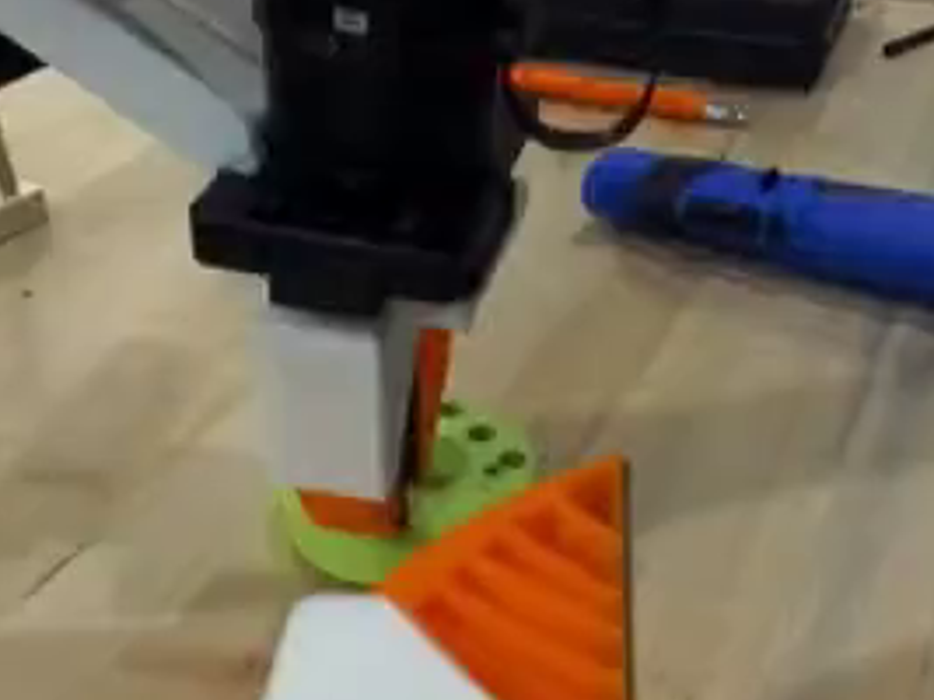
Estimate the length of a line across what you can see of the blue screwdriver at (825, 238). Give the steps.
True size: about 4.2 cm
Endpoints: (819, 278), (835, 184)
Size in the image = sqrt((835 - 819)^2 + (278 - 184)^2) = 95 px
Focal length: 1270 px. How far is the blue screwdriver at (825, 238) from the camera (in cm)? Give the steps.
Distance = focal length * true size / size in the image = 1270 * 4.2 / 95 = 56.1 cm
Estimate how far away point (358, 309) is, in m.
0.31
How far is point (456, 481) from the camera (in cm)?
43.1
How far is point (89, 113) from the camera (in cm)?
72.6
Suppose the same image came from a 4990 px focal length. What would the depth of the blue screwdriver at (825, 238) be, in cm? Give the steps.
Distance = focal length * true size / size in the image = 4990 * 4.2 / 95 = 220.6 cm
